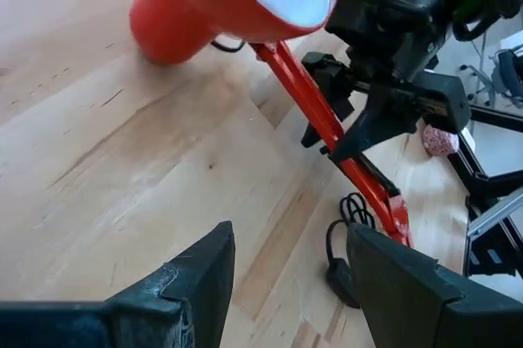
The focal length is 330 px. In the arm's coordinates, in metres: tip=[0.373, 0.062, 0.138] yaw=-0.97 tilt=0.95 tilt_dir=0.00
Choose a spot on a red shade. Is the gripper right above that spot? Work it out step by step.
Red shade: at (194, 24)
Where the gripper would land: (146, 275)
Offset right in the picture ≈ -0.014 m (measured in the arm's xy plane; from this camera angle, the point appears right of the landing spot)
Offset up in the picture ≈ 0.154 m
Picture right, in the arm's axes = (cos(yaw), sin(yaw)) = (cos(-0.97), sin(-0.97)) = (0.565, -0.825)
Picture up, in the arm's axes = (-sin(yaw), cos(yaw)) = (0.825, 0.565)
Move = offset right * picture right + offset up * picture up = -0.014 * (0.565, -0.825) + 0.154 * (0.825, 0.565) = (0.119, 0.099) m
New position = tip + move = (0.373, 0.062) + (0.119, 0.099) = (0.492, 0.161) m
Distance to move = sqrt(0.119^2 + 0.099^2) = 0.155 m
Lined up (within 0.02 m)? 0.155 >= 0.02, so no
